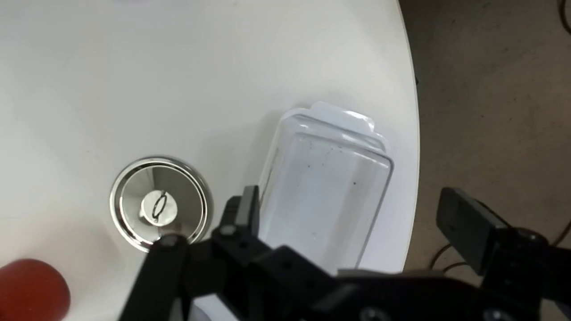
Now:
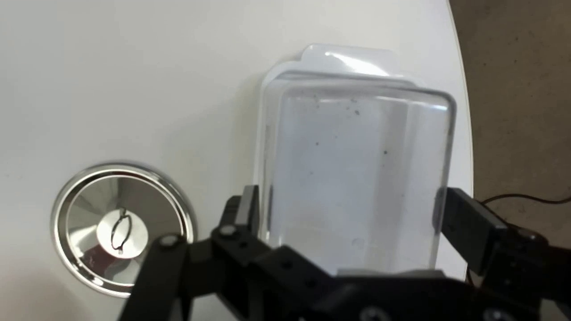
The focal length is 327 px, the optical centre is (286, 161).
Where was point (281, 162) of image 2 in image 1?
[282, 174]
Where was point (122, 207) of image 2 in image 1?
[163, 189]
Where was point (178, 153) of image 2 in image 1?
[209, 157]
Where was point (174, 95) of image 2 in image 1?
[213, 116]
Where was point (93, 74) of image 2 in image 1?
[158, 92]
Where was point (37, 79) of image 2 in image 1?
[118, 90]
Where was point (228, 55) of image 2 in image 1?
[256, 93]
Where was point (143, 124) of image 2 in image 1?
[188, 133]
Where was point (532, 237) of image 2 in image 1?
on the gripper
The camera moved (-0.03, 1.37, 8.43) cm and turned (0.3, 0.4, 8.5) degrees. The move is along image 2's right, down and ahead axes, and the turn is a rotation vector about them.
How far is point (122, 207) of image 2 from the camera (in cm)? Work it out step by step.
Match in image 1: (163, 189)
Lens distortion: small
Corrected for the turn = (163, 189) rotated by (-0.3, -0.4, -8.5) degrees = (166, 209)
Shift in x = 166 − 122 = 44 px
Pixels from centre = 166 − 286 = -120 px
Depth = (focal length × move right − pixels from centre × move ahead) ÷ shift = (327 × (-0.03) − (-120) × 8.43) ÷ 44 = (-9.81 − (-1011.6)) ÷ 44 = 1001.79 ÷ 44 = 22.8 cm
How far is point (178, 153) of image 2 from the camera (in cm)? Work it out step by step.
Match in image 1: (209, 157)
Lens distortion: small
Corrected for the turn = (209, 157) rotated by (-0.3, -0.4, -8.5) degrees = (207, 170)
Shift in x = 207 − 178 = 29 px
Pixels from centre = 207 − 286 = -79 px
Depth = (focal length × move right − pixels from centre × move ahead) ÷ shift = (327 × (-0.03) − (-79) × 8.43) ÷ 29 = (-9.81 − (-665.97)) ÷ 29 = 656.16 ÷ 29 = 22.6 cm
